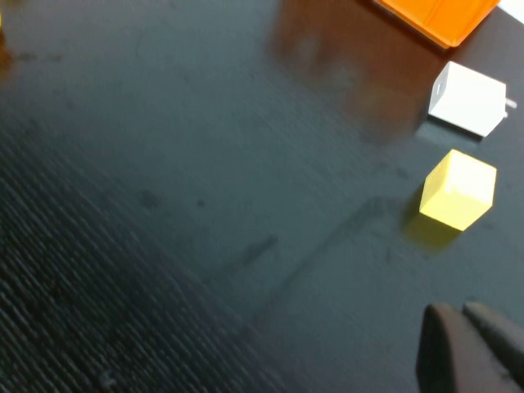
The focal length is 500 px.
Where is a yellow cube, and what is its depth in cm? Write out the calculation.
Location: (458, 188)
Endpoints: (444, 224), (474, 158)
Size in the image = sqrt((474 - 444)^2 + (224 - 158)^2) = 72 px
Actual size ≈ 5.1 cm
Depth = focal length * actual size / size in the image = 500 * 5.1 / 72 = 35.4 cm
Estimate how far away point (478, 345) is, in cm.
9.5
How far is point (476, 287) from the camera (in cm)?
34.5
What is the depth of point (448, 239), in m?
0.361
